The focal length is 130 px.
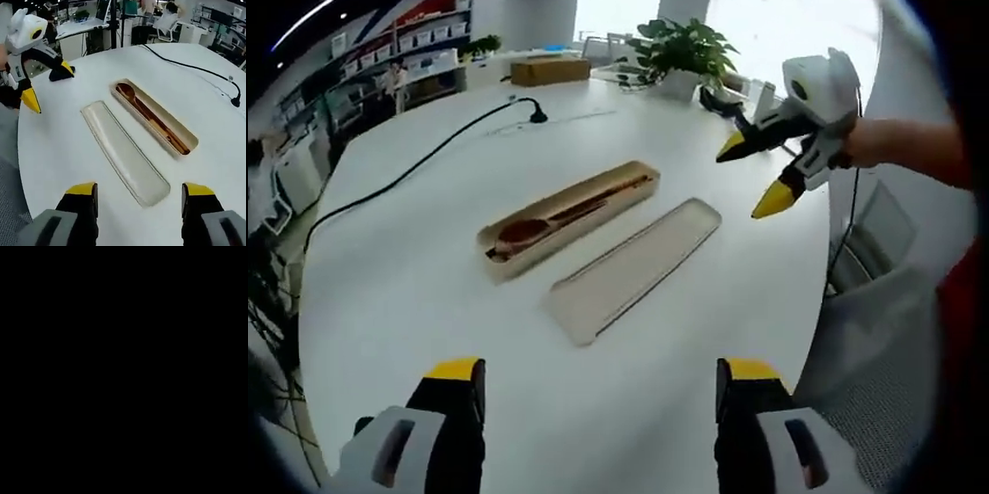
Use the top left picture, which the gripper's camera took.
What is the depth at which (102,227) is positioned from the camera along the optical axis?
138 millimetres

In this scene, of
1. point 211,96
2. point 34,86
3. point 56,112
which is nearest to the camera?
point 56,112

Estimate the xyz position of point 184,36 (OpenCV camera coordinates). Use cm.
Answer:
(160.4, -241.6, 263.6)

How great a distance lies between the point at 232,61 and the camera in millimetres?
2686

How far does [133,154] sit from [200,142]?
137 millimetres

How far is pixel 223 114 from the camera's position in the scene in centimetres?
27.0

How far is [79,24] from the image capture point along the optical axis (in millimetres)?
652

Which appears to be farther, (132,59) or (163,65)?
(132,59)

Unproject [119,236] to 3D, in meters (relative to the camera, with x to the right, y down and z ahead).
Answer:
(-0.010, 0.159, 0.129)

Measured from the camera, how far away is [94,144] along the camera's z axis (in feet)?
0.746

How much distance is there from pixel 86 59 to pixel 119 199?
51.3 cm

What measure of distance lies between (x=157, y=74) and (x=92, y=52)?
2105 millimetres

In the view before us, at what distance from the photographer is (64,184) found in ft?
0.589

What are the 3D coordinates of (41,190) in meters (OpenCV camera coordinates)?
(-0.148, 0.115, 0.169)

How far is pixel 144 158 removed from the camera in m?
0.208

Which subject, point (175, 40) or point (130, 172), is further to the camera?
point (175, 40)

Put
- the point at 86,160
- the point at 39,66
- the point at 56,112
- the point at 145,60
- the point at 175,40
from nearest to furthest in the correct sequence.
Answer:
1. the point at 86,160
2. the point at 56,112
3. the point at 145,60
4. the point at 39,66
5. the point at 175,40

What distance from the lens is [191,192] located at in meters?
0.077

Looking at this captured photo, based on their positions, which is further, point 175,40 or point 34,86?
point 175,40

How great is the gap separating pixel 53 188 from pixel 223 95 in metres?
0.523

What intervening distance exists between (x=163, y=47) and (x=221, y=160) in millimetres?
625

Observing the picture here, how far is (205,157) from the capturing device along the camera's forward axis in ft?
0.655

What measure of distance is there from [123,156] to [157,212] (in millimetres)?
108
